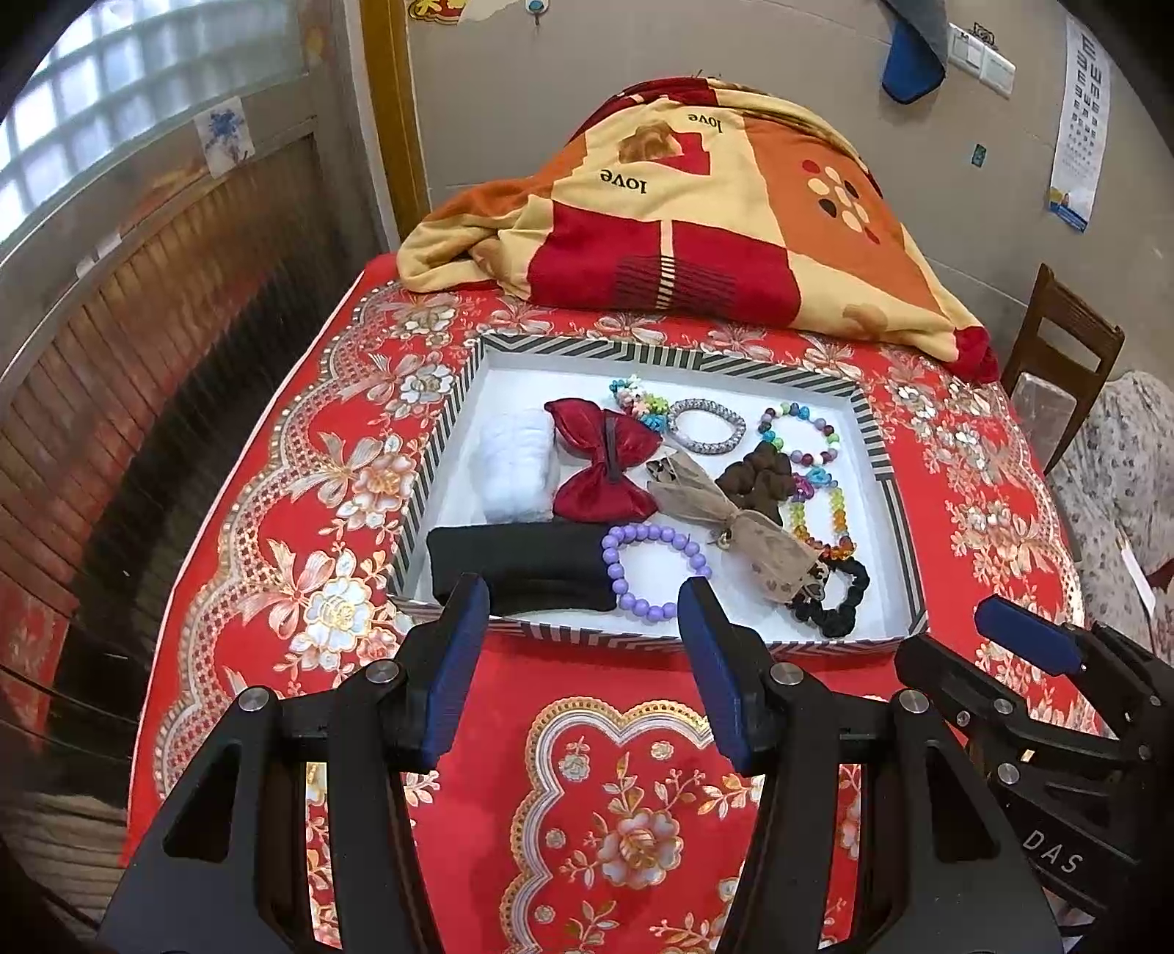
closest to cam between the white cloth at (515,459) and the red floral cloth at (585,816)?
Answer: The red floral cloth
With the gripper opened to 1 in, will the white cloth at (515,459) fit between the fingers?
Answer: No
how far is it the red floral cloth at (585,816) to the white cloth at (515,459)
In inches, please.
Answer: 8.4 in
